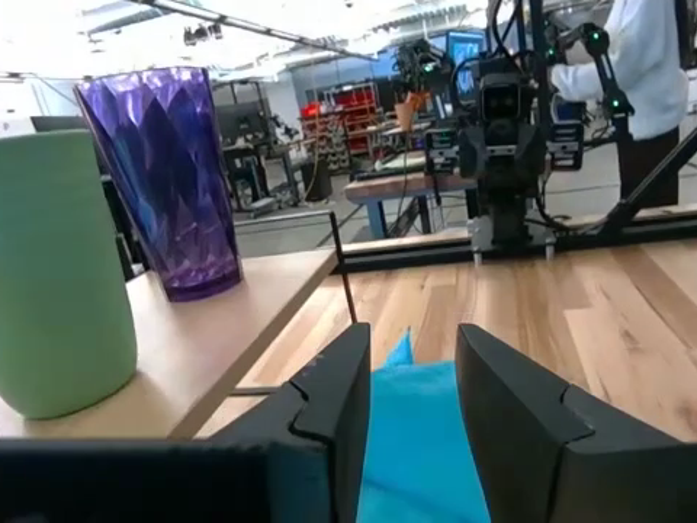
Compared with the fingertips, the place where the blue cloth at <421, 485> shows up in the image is lower.
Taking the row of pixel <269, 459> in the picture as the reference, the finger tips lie above it.
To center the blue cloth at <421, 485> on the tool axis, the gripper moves 1.8 cm right and 18.7 cm down.
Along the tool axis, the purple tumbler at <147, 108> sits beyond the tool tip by 22.5 cm.
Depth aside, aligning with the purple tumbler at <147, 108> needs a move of 16.1 cm left and 4.8 cm up.
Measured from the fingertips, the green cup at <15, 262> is 17.7 cm away.
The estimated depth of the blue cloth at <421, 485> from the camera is 30.9 cm.
